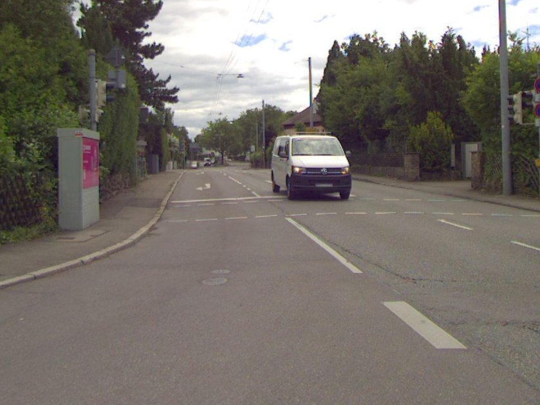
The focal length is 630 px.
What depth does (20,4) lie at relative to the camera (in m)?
14.7

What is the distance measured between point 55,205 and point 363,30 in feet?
153

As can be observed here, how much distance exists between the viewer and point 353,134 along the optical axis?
135 feet

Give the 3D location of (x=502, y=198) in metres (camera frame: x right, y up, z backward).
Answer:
(6.60, 0.13, -18.39)

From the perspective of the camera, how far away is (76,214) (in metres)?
12.2

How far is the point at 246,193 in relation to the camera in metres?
20.8

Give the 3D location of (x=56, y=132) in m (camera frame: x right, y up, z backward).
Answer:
(-4.13, 1.29, -12.08)

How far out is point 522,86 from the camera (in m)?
20.4

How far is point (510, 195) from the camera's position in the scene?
1909cm

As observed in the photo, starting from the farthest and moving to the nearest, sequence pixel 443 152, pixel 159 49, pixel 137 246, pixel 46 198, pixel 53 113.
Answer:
pixel 159 49 > pixel 443 152 > pixel 53 113 > pixel 46 198 > pixel 137 246

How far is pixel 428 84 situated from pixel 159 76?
1908cm

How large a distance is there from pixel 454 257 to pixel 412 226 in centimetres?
367

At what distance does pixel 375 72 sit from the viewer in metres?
39.0

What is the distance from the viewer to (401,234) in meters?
10.9

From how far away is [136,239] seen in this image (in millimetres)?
11016

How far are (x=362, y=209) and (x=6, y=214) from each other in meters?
7.93

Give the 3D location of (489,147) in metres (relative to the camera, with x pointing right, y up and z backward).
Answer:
(7.34, 1.79, -21.46)

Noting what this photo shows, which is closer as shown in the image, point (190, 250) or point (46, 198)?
point (190, 250)

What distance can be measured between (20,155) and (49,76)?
2567 millimetres

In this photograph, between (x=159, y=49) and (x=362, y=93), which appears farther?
(x=159, y=49)

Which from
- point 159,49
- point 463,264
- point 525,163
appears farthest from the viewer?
point 159,49

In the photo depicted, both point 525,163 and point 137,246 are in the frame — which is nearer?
point 137,246

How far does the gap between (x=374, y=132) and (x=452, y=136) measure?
18.7 feet
